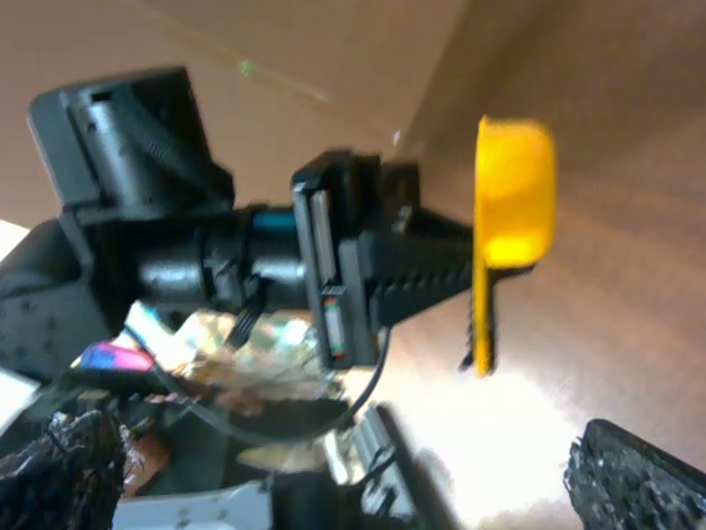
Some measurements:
### Camera distance of the point at x=62, y=133 (m)? Answer in a sentence.
The distance between the lens and the point at x=62, y=133 is 0.210 metres.

### Work out how far the point at x=600, y=89 is from the camera's viewpoint. (Unit: m) Answer in a sentence.
The camera sees the point at x=600, y=89 at a depth of 0.450 metres.

### From the camera, how far is the point at x=199, y=170 (m)? Answer in a sentence.
The estimated depth of the point at x=199, y=170 from the camera is 0.227 metres.

### What's the length of the vector from the point at x=674, y=430 to the point at x=62, y=133 (m)? Answer in a sentence.
Between the point at x=674, y=430 and the point at x=62, y=133, the distance is 0.378 metres.

### Which is nearest the camera out of the point at x=12, y=122 and the point at x=674, y=430? Answer in a sentence.
Of the point at x=12, y=122 and the point at x=674, y=430, the lower depth value goes to the point at x=674, y=430.

